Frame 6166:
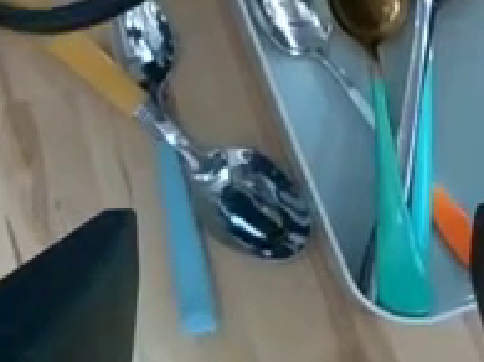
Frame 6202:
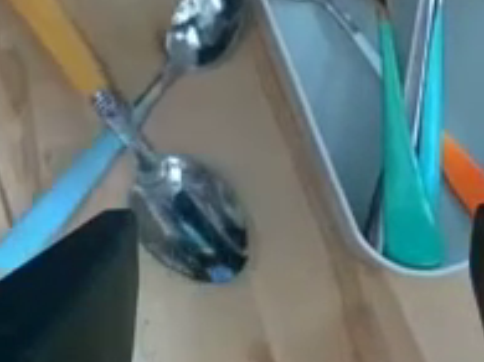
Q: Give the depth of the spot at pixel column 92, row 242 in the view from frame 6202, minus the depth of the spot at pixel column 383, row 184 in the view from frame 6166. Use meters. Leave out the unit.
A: -0.222
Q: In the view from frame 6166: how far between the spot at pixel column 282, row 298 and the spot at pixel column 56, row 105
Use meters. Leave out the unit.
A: 0.136
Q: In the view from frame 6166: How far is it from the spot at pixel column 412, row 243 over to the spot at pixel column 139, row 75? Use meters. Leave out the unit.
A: 0.148
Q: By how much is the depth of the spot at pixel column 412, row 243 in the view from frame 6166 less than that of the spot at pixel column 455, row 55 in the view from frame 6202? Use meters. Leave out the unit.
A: 0.048
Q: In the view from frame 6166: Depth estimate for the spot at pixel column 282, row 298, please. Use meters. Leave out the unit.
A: 0.353
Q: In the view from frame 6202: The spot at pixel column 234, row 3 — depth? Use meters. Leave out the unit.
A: 0.356
